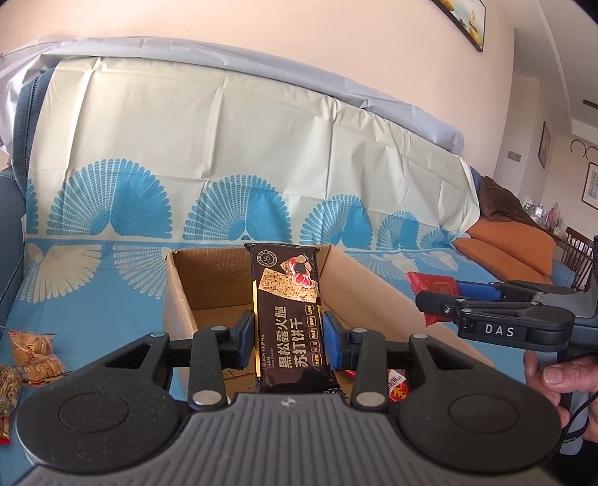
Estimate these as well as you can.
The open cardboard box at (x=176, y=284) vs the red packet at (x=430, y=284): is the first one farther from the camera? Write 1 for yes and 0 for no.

1

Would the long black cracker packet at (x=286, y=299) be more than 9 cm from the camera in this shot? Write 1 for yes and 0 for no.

1

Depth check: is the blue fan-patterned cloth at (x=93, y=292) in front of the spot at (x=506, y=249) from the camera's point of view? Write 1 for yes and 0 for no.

1

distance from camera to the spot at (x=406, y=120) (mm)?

888 mm

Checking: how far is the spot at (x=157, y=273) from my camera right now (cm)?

48.1 cm

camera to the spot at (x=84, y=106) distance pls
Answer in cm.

38.6 cm

